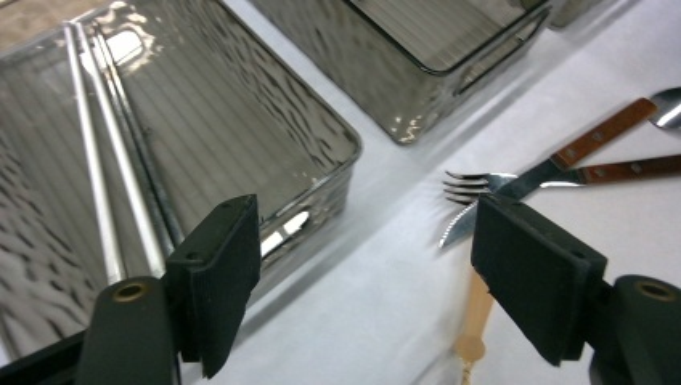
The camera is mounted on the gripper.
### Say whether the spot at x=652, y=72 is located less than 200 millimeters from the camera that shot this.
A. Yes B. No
B.

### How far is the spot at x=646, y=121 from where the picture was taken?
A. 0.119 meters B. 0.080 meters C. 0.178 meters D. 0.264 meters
D.

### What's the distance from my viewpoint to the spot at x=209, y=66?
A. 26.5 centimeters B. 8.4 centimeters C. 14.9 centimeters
A.

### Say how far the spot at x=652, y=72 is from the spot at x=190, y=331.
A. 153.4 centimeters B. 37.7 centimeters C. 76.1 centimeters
B.

